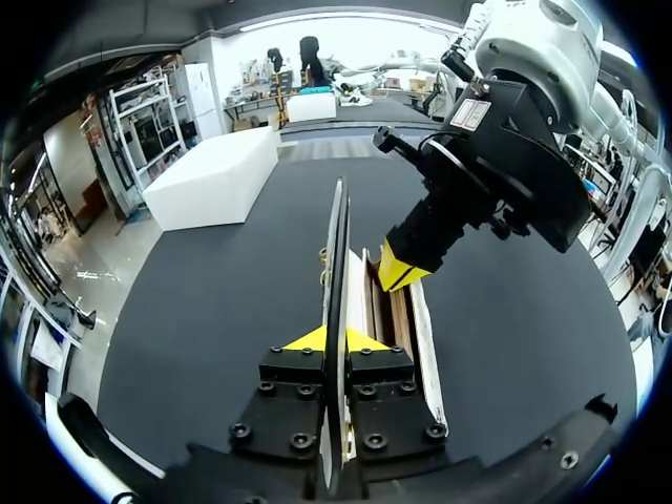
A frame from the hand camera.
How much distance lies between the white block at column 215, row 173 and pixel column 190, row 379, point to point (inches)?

16.2 in

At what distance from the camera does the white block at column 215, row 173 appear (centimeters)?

42.1 cm

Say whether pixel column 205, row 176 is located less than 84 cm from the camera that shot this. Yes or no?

yes

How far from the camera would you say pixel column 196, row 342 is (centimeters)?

29.7 cm

